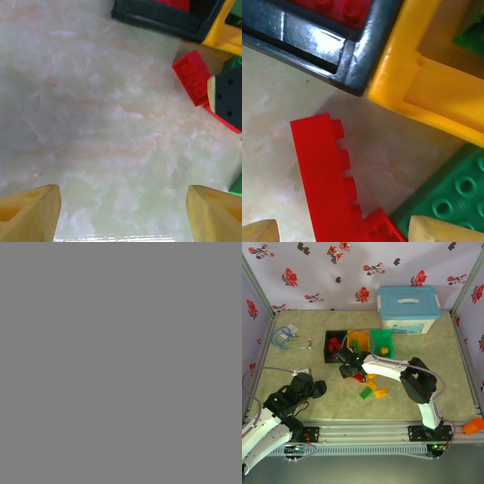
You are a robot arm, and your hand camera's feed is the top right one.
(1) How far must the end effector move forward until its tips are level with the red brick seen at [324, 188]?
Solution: 1.9 cm
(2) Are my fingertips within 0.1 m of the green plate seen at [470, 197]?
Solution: yes
